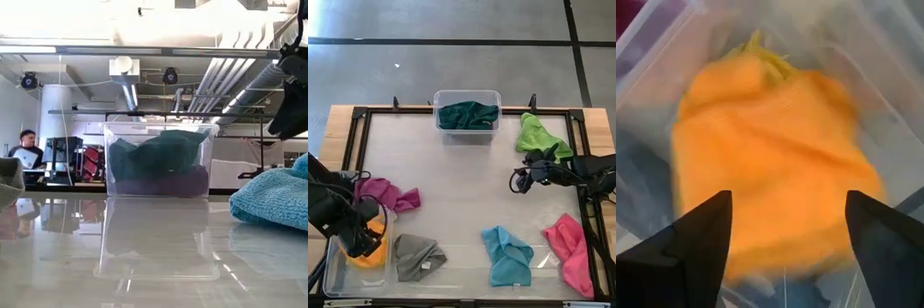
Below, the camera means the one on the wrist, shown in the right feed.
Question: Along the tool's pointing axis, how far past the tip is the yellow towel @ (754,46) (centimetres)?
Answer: approximately 16.3 cm

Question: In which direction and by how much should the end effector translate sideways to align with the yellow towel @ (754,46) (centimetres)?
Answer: 2.1 cm left

